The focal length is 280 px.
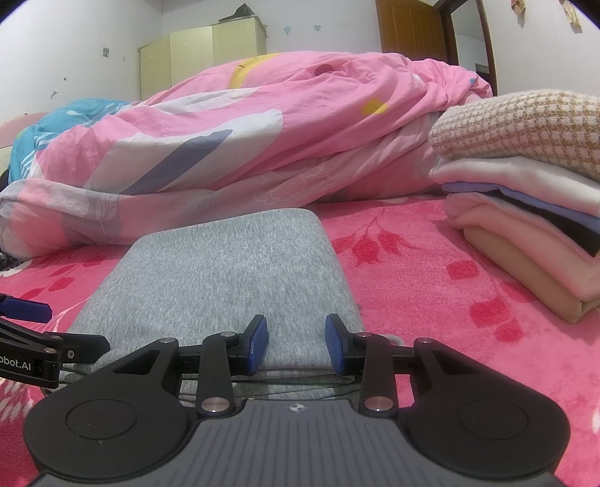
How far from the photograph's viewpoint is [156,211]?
392 millimetres

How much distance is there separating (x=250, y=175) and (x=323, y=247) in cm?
23.1

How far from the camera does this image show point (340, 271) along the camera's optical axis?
0.222m

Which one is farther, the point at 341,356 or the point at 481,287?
the point at 481,287

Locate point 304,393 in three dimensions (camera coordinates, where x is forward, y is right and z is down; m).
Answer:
(0.120, 0.004, 0.064)

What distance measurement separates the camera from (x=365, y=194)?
1.735ft

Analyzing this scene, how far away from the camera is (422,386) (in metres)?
0.070

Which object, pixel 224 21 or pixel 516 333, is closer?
pixel 516 333

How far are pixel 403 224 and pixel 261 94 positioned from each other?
34.4cm

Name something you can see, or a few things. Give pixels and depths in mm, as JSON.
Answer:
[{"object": "crumpled pink quilt", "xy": [263, 142], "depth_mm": 381}, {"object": "pink floral bed", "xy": [431, 300], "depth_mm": 248}, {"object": "folded grey garment", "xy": [229, 270], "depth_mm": 226}]

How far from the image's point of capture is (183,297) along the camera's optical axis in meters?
0.201

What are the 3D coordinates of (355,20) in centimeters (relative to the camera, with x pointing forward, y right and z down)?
(185.9, 54.4, -220.8)

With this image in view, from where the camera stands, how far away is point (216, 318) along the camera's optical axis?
161 mm

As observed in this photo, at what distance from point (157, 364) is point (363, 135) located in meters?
0.476

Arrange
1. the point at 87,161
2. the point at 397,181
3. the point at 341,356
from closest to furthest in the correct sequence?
the point at 341,356, the point at 87,161, the point at 397,181

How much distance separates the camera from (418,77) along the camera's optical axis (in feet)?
1.682

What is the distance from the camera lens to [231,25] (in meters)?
1.648

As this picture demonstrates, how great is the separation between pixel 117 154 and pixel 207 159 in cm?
15.0
